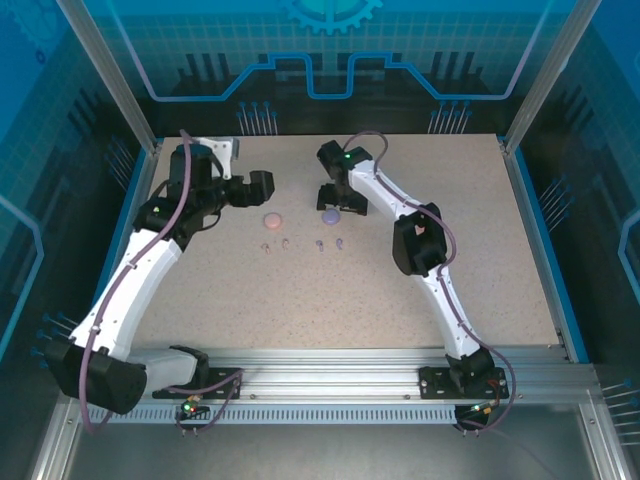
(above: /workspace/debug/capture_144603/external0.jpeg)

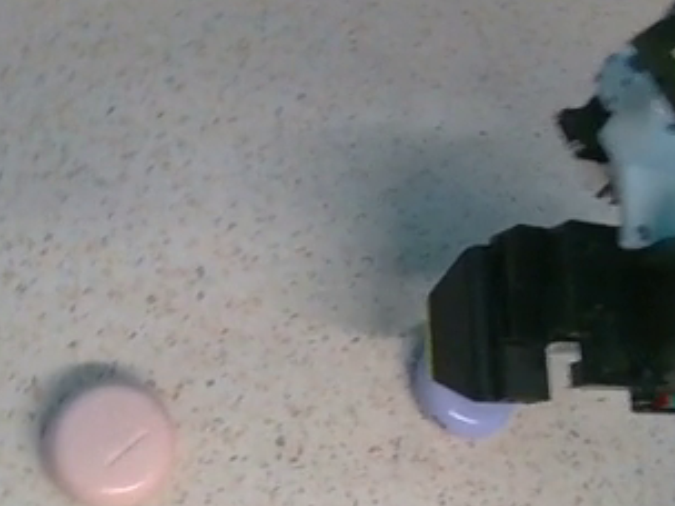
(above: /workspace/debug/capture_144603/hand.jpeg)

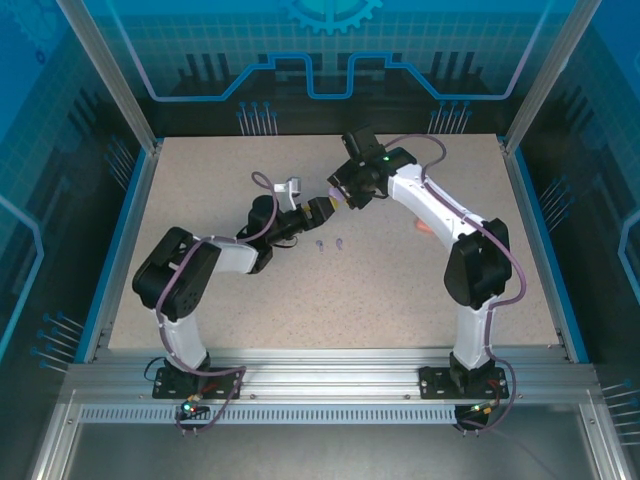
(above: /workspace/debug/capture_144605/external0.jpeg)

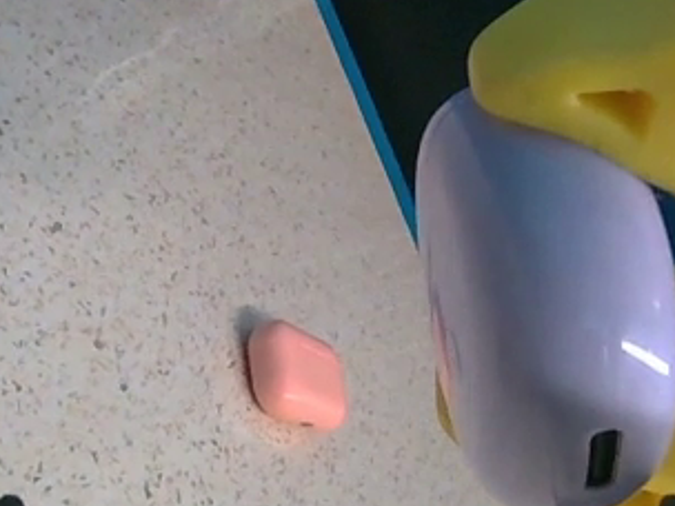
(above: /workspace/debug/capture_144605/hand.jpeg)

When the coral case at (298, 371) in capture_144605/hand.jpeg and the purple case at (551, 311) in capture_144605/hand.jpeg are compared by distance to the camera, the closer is the purple case.
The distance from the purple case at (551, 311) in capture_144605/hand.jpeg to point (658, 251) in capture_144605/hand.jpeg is 0.012 m.
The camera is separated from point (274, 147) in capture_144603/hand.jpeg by 0.440 m.
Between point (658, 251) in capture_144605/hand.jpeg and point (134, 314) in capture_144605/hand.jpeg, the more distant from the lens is point (134, 314) in capture_144605/hand.jpeg.
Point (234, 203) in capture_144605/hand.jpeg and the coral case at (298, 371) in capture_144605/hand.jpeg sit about 0.102 m from each other.
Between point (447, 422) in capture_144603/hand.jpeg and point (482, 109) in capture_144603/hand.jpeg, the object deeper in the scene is point (482, 109) in capture_144603/hand.jpeg.
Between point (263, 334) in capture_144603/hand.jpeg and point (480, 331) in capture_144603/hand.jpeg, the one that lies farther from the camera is point (263, 334) in capture_144603/hand.jpeg.
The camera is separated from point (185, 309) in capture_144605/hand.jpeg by 0.357 m.
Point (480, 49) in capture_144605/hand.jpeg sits 0.089 m from the camera.
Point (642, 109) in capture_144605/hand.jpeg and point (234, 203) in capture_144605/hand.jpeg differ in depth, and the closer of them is point (642, 109) in capture_144605/hand.jpeg.
